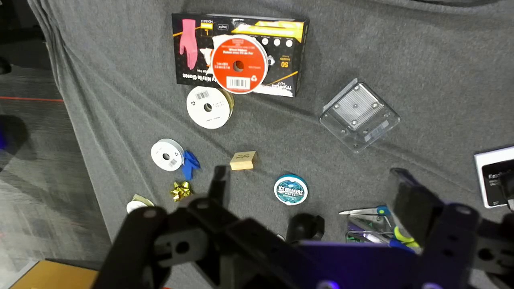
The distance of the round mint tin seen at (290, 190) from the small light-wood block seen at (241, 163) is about 5.3 in.
